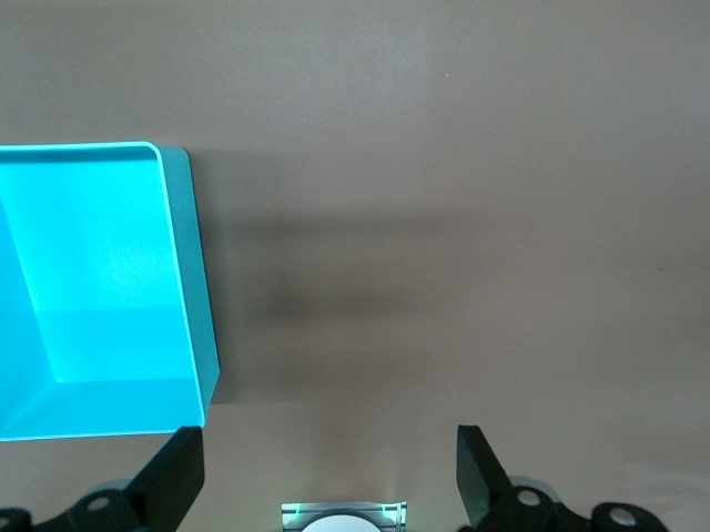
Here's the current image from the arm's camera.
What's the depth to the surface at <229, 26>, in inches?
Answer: 17.8 inches
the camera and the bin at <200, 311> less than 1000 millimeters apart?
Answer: yes
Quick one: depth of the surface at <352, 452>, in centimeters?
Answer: 64.3 centimeters
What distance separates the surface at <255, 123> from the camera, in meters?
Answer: 0.485 meters
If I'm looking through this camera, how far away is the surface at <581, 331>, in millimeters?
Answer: 592 millimeters
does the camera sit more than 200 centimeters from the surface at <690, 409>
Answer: no
